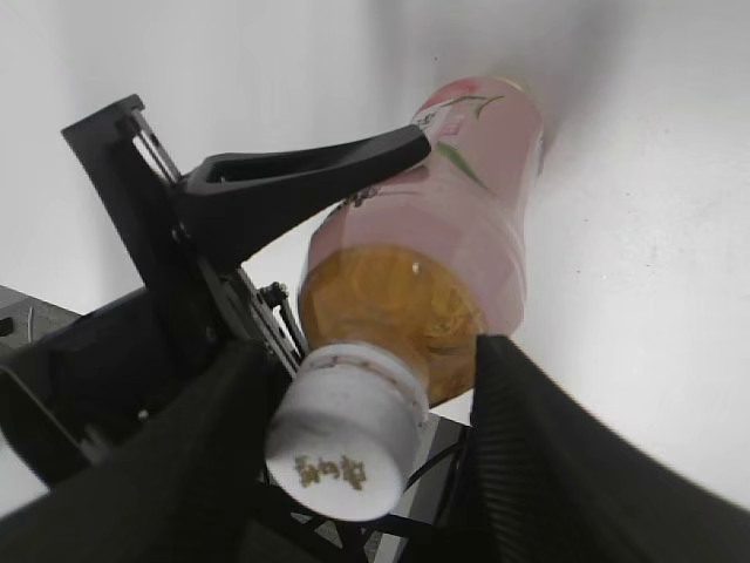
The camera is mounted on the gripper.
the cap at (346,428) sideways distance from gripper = left 0.5 centimetres
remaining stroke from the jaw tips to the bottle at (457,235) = 3.6 centimetres
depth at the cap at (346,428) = 10.6 centimetres
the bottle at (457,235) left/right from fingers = right 2.3 centimetres
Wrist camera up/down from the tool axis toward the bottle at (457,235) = up
